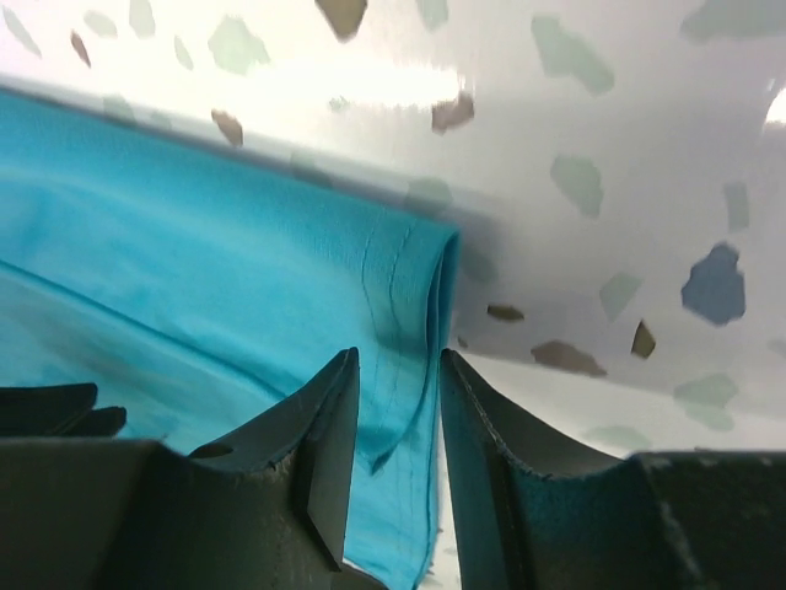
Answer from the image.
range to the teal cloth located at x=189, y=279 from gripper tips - 10.0 centimetres
